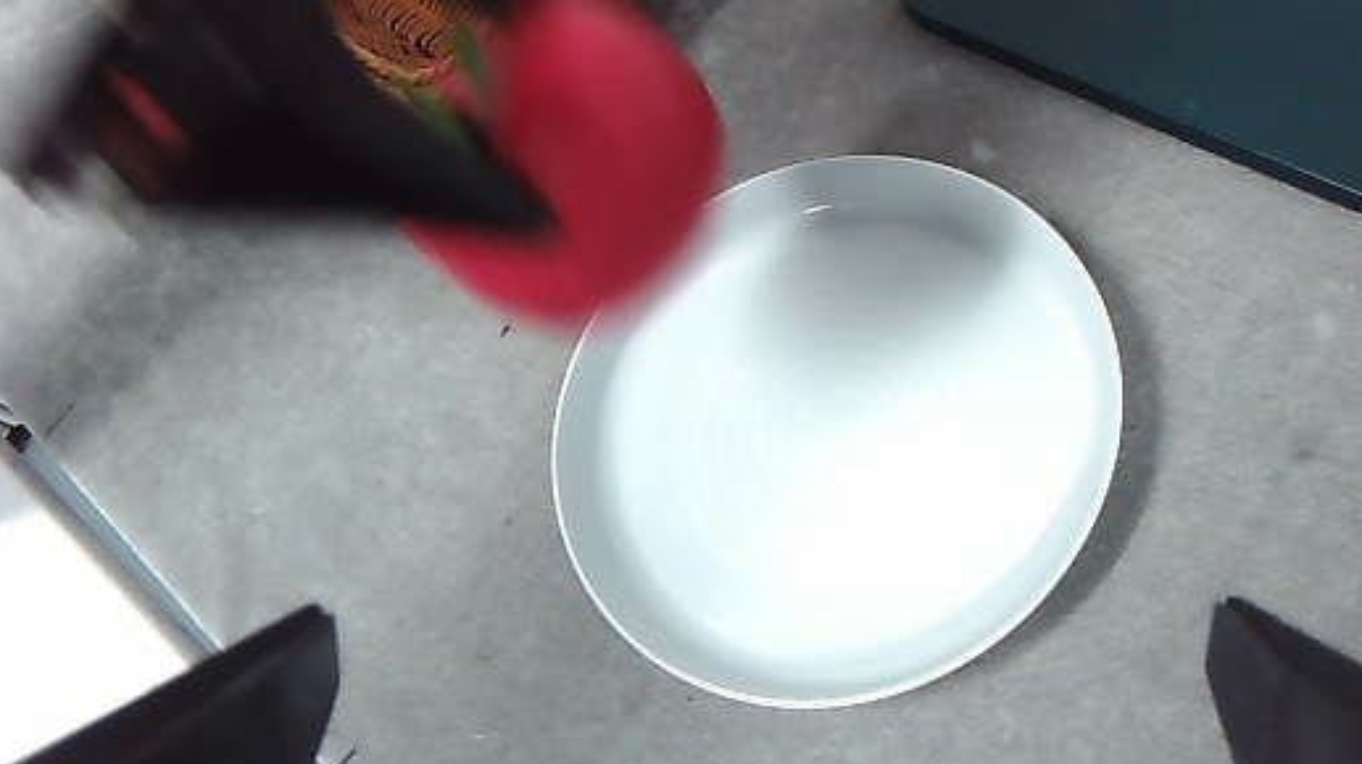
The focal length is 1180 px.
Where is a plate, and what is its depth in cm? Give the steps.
Pixel: (836, 451)
Opposite edges: (634, 644), (1052, 226)
Size in the image = sqrt((1052 - 634)**2 + (644 - 226)**2) = 591 px
True size ~ 18.4 cm
Distance = focal length * true size / size in the image = 1180 * 18.4 / 591 = 36.7 cm
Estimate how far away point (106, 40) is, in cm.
21.0
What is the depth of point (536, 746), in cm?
37.5
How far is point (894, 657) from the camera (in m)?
0.346
